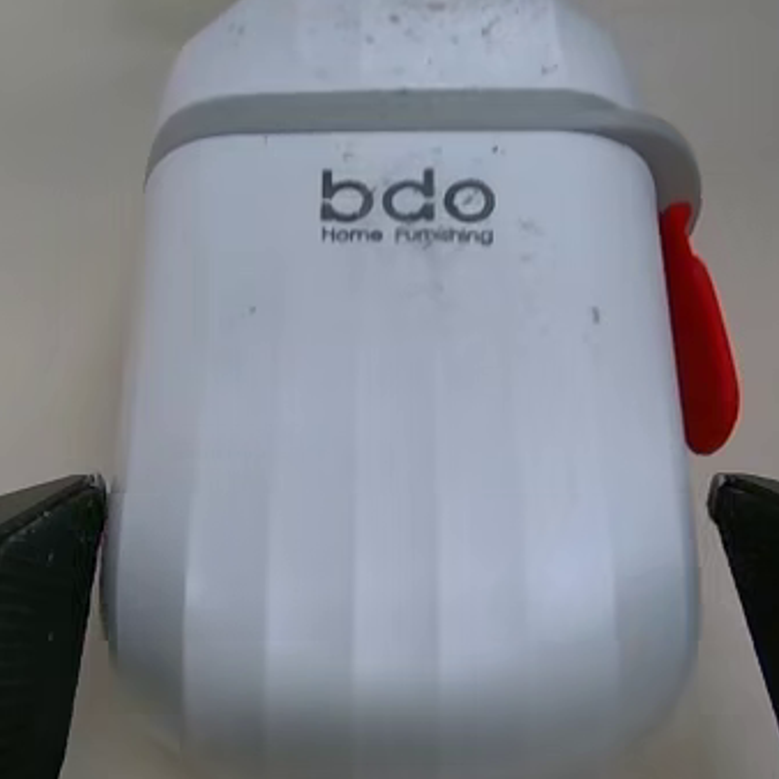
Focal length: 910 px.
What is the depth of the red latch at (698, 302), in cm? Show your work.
True size ~ 3.2 cm
Endpoints: (687, 206), (716, 449)
Size in pixels = sqrt((716 - 687)**2 + (449 - 206)**2) = 245 px
Depth = focal length * true size / size in pixels = 910 * 3.2 / 245 = 11.9 cm
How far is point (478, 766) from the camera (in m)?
0.079
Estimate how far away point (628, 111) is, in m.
0.109
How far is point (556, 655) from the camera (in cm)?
7.9
